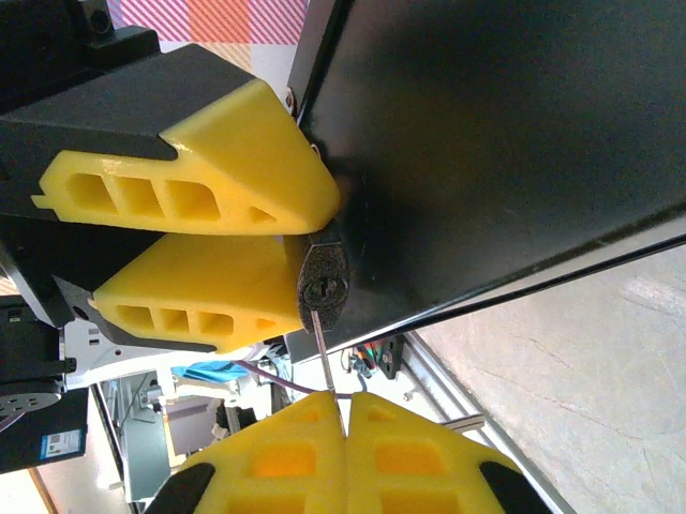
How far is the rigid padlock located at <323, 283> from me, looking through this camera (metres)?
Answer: 0.103 metres
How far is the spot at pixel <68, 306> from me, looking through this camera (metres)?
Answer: 0.132 metres
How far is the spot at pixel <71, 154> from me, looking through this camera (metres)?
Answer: 0.086 metres
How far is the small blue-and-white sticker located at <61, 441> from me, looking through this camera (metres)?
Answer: 0.806 metres
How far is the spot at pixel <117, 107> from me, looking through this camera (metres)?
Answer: 0.089 metres
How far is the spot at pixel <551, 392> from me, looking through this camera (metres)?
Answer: 0.287 metres
